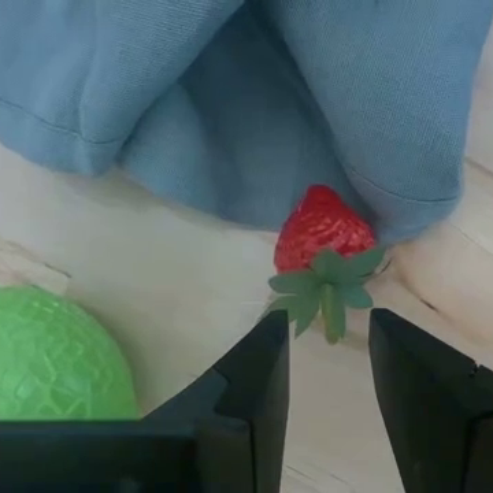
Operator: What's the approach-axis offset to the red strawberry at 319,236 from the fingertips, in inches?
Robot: 1.1 in.
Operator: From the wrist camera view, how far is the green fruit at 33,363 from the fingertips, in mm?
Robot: 84 mm.
